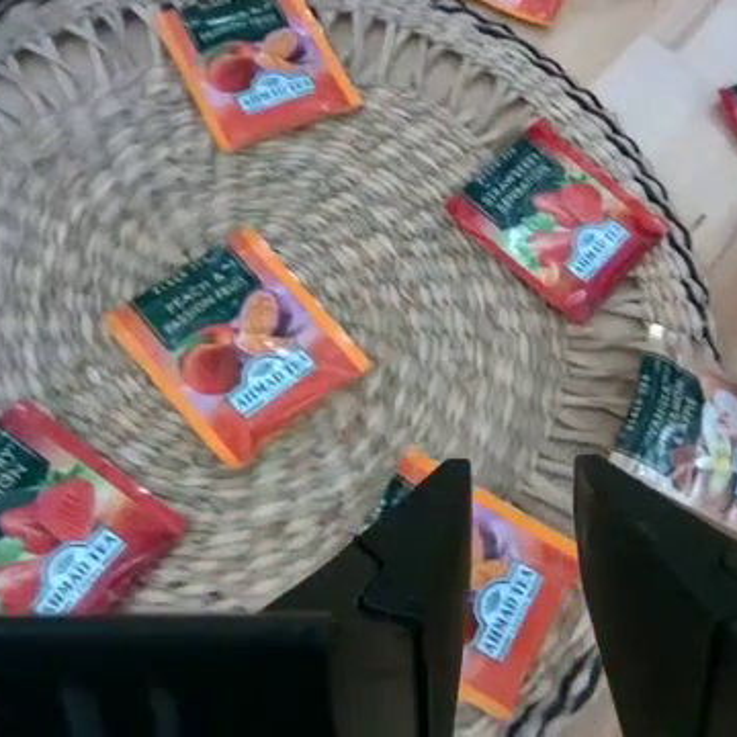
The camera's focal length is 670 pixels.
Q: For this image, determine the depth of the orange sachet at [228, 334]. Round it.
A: 24 centimeters
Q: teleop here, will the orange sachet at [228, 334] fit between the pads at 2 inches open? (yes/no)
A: no
